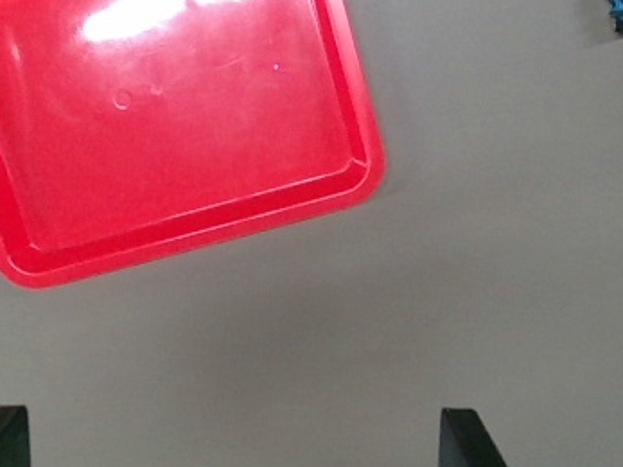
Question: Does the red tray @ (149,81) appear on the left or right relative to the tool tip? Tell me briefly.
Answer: From what I can see, left.

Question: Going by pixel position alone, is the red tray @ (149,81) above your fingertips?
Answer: Yes.

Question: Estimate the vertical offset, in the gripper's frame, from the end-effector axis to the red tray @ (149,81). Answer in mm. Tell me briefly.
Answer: A correction of 91 millimeters up.

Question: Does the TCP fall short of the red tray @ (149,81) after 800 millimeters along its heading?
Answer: No.

